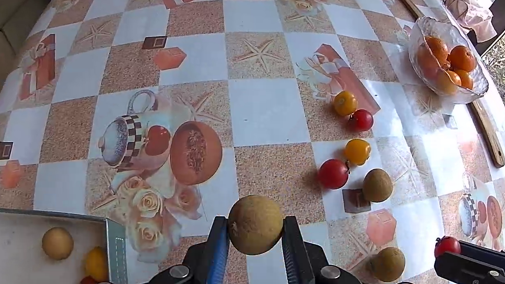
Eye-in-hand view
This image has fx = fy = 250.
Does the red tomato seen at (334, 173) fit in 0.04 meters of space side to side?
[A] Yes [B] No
A
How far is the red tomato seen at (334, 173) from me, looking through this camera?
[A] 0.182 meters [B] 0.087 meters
A
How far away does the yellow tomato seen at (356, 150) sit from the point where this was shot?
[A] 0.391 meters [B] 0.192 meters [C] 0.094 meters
B
